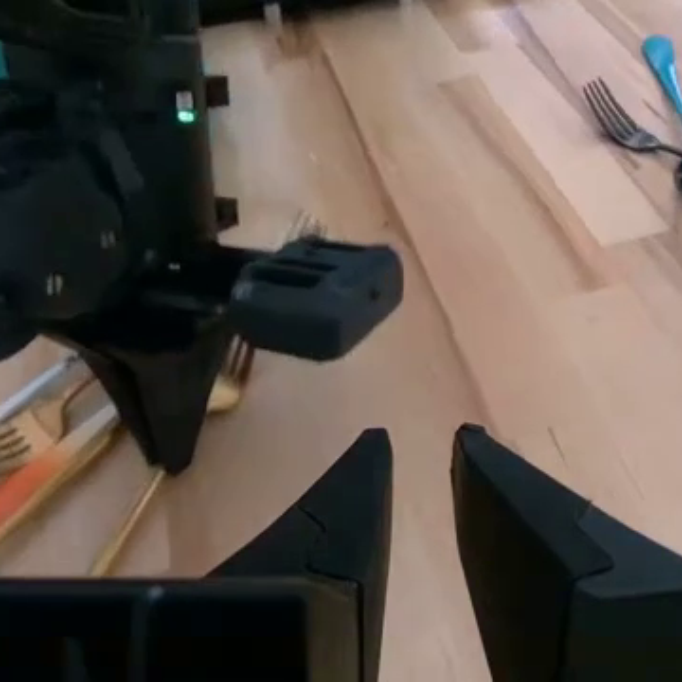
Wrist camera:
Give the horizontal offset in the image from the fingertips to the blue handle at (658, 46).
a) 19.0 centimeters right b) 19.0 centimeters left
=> a)
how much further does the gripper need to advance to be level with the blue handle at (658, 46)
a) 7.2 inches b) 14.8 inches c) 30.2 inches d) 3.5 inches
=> b)
